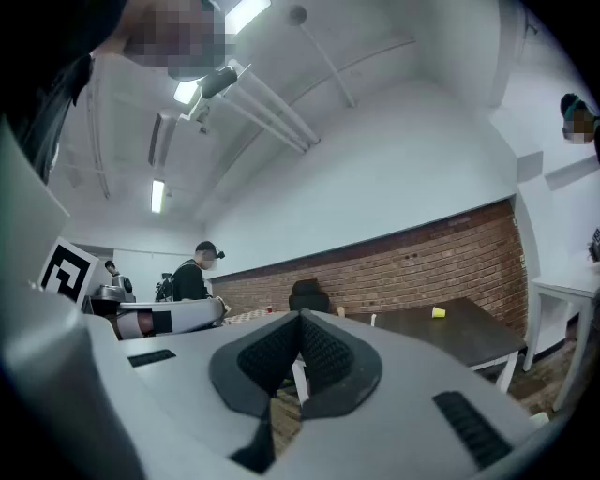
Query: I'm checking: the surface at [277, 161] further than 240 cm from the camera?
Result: no
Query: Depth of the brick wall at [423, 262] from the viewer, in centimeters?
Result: 90.8
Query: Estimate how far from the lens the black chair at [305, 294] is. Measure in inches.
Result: 55.9
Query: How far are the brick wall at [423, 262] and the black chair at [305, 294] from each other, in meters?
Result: 1.126
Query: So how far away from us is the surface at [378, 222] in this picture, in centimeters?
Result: 105.3
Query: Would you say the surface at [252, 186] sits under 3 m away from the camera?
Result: yes
